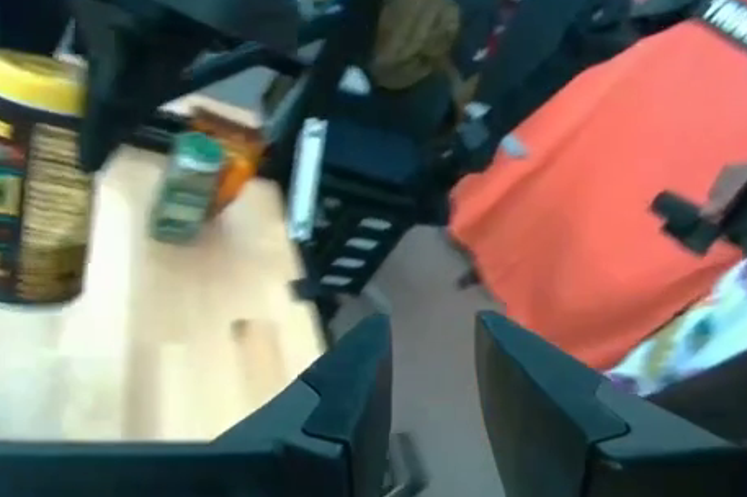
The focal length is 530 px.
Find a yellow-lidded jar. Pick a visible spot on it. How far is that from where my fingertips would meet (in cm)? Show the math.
Where the fingertips would meet: at (429, 341), depth ≈ 11.0 cm
Yellow-lidded jar: at (33, 228), depth ≈ 22.9 cm
Forward = object depth − fingertip depth = 22.9 − 11.0 = 11.9 cm
Right of the fingertips ≈ -16.1 cm
Down from the fingertips ≈ -2.8 cm
Total distance = √(forward² + right² + down²) = √(11.9² + (-16.1)² + (-2.8)²) = 20.2 cm
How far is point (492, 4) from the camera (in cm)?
167.7
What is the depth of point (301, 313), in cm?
55.8
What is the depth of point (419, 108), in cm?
181.7
